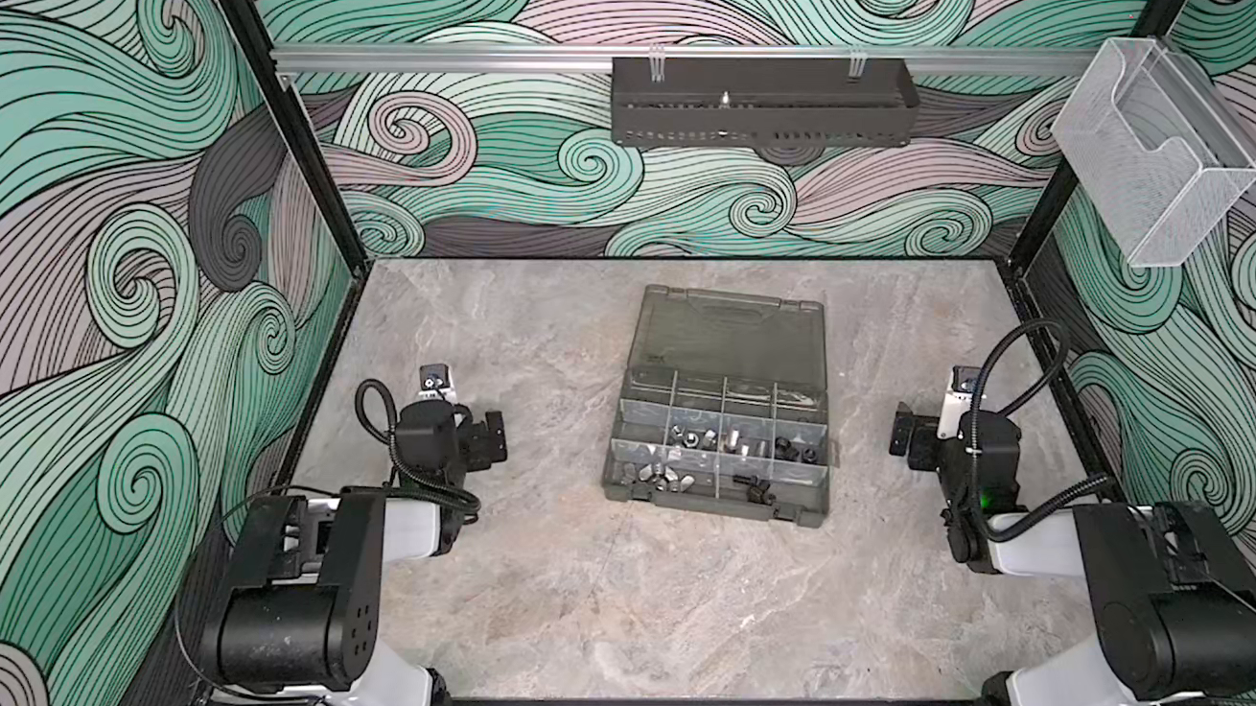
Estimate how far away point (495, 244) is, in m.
1.239
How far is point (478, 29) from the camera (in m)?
0.947
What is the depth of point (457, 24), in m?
0.948
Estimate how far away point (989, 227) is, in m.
1.236
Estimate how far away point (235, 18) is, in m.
0.907
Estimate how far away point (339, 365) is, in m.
1.092
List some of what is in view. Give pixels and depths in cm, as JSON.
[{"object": "black hex bolt", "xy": [757, 493], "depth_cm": 93.4}]
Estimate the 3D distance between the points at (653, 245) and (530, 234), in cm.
21.8
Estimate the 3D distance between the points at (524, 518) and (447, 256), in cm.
53.7
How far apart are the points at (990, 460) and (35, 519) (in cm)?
91.3
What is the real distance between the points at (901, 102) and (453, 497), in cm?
76.3
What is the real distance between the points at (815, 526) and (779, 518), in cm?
5.1
